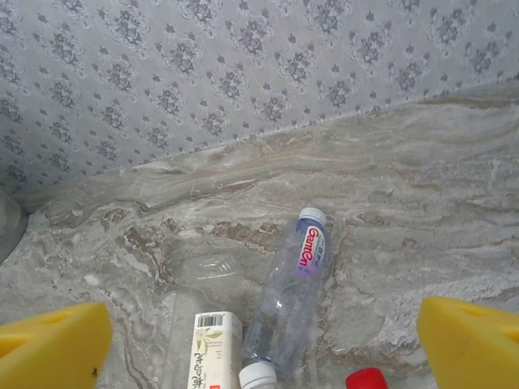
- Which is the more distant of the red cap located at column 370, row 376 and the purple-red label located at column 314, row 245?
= purple-red label
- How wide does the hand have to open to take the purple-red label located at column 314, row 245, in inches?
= 1.0
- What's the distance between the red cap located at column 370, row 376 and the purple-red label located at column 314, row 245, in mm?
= 130
